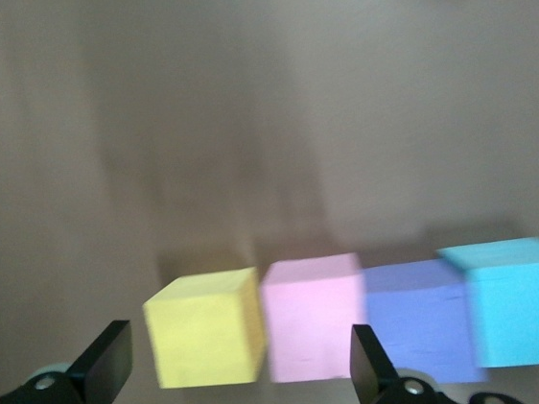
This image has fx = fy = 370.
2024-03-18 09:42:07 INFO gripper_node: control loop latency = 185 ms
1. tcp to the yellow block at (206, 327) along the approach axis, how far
6.0 cm
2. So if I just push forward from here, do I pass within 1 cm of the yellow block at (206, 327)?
nope
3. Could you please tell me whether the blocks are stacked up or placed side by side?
The blocks are placed side by side in a row.
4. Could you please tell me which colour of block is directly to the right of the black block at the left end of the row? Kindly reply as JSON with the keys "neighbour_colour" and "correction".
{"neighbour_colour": "pink", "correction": "The block at the left end of the row is yellow, not black."}
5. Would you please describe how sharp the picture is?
Somewhat blurry and soft.
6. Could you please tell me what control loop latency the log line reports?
The log line reports a control loop latency of 185 ms.
